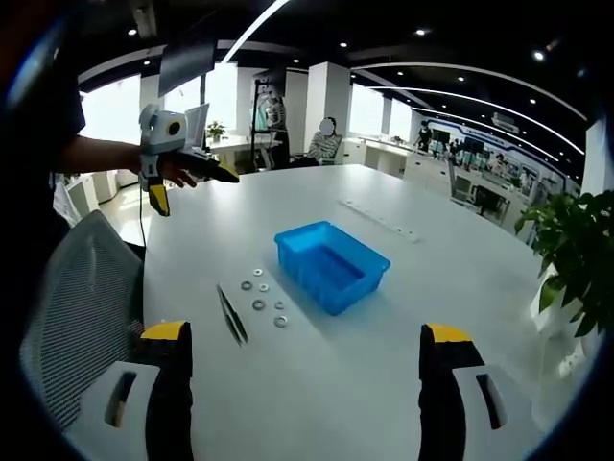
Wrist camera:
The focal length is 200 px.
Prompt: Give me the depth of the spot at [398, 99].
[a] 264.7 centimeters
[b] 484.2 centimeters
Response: b

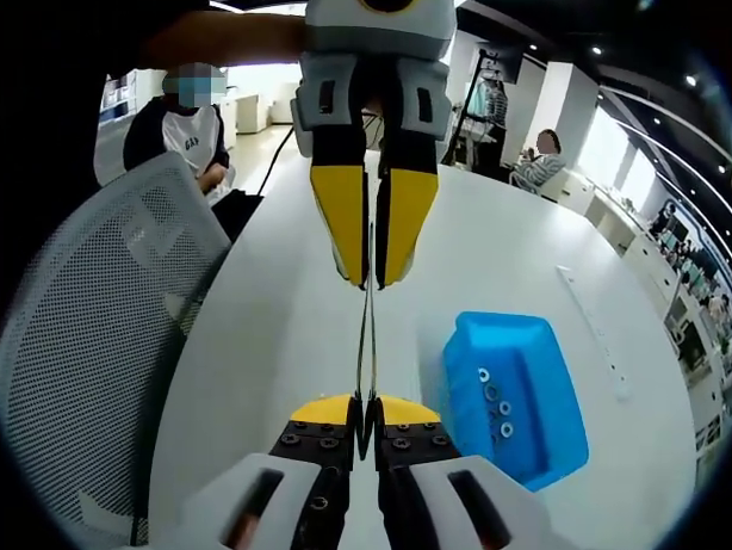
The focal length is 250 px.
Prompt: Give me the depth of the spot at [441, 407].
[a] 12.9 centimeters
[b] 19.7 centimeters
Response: b

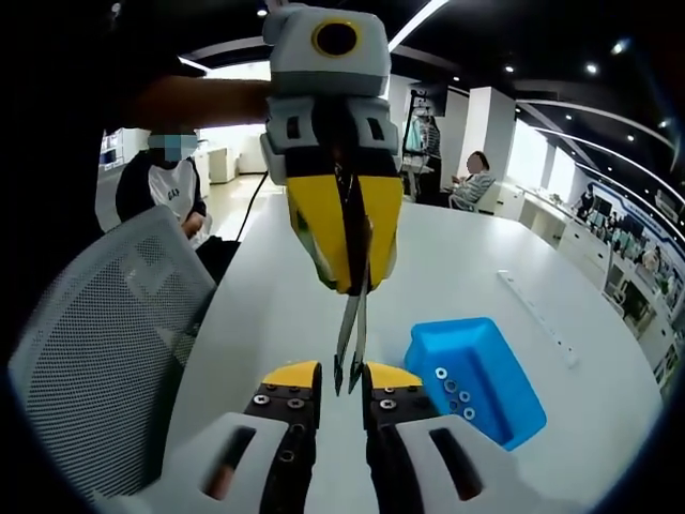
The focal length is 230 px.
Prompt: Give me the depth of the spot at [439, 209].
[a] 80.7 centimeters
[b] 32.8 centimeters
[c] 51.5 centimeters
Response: a

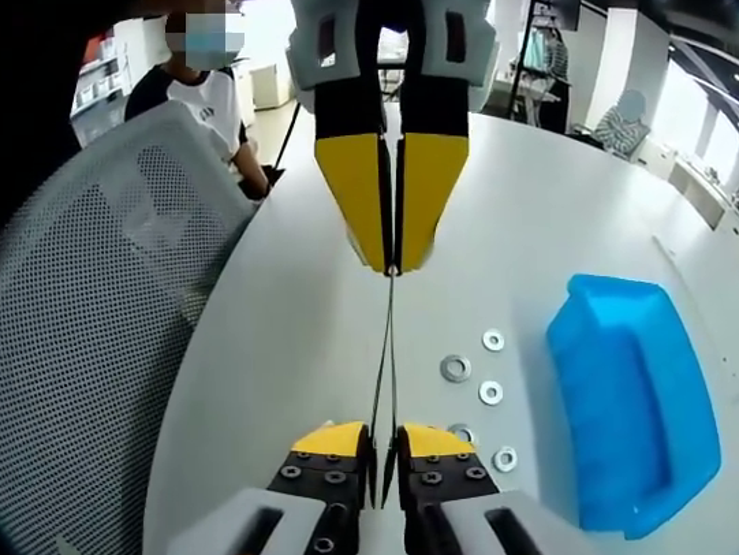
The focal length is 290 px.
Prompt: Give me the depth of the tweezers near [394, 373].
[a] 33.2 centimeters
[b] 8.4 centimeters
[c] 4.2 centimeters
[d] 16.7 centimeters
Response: d

